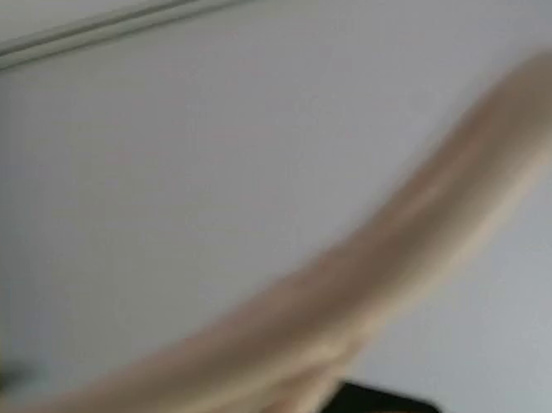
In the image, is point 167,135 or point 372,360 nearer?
point 372,360

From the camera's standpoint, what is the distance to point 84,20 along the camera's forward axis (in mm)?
817

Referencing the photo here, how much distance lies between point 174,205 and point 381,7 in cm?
36.0

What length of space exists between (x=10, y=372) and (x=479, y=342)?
20.63 inches

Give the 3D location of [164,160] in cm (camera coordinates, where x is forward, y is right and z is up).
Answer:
(79.3, -13.8, 5.7)

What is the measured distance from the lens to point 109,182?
79.0 cm

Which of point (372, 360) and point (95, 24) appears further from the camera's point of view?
point (95, 24)

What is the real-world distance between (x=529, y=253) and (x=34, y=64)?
0.652 metres

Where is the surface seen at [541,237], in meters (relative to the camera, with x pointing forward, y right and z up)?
(0.754, 0.291, -0.032)

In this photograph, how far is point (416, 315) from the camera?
74.2 centimetres

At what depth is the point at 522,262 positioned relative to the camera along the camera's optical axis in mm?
749

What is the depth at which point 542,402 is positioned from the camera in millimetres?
717

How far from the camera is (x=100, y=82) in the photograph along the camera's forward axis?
821 mm

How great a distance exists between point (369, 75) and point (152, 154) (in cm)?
28.3

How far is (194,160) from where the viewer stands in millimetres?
791

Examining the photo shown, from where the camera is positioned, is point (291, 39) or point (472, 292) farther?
point (291, 39)

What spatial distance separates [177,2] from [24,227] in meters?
0.345

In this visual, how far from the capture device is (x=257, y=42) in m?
0.821

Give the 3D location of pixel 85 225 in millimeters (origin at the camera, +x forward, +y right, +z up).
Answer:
(778, -231, -23)

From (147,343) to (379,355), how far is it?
0.257 meters

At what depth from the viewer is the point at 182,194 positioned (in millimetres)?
782
